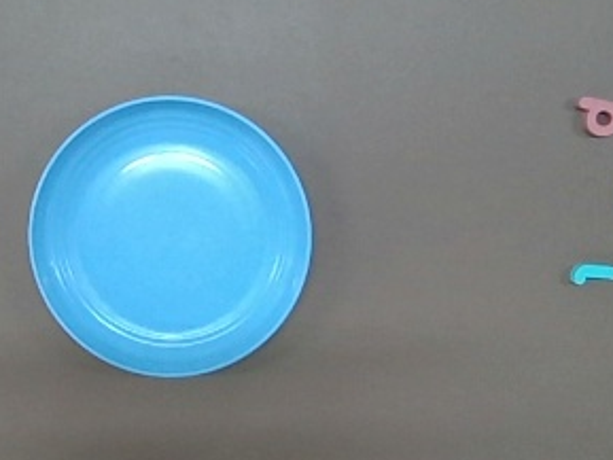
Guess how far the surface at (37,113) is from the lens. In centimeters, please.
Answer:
The surface at (37,113) sits about 57.4 cm away.
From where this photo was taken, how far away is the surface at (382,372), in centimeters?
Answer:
That's 62.1 cm.
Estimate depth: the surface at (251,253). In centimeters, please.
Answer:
It's roughly 59.2 cm from the lens.
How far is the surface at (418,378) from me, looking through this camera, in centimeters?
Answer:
It's about 62.4 cm away.
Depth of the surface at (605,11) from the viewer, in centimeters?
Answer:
Roughly 61.4 cm.
